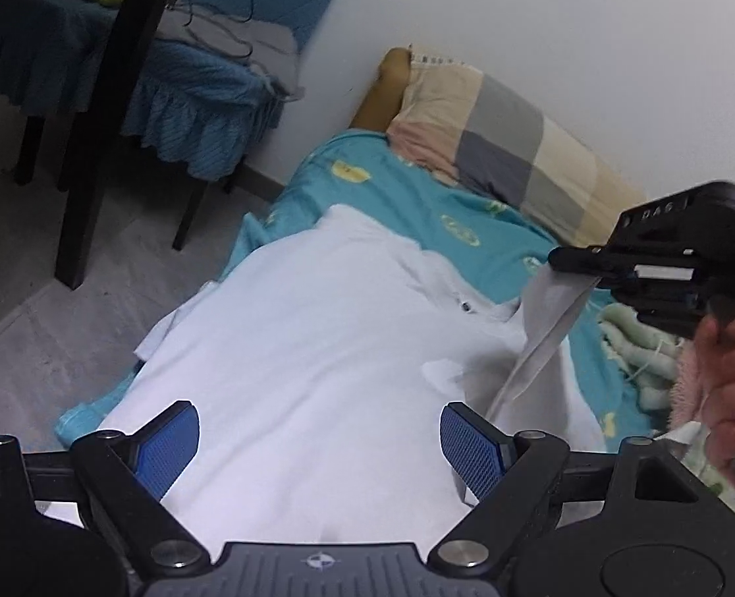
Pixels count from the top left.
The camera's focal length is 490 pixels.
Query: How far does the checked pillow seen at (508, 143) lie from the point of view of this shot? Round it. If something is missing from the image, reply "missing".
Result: 99 centimeters
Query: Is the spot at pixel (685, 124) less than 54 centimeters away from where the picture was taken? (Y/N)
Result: N
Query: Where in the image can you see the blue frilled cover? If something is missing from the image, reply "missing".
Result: (211, 97)
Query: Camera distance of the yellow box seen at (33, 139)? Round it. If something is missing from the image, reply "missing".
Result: missing
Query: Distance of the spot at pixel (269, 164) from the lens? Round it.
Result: 134 centimeters
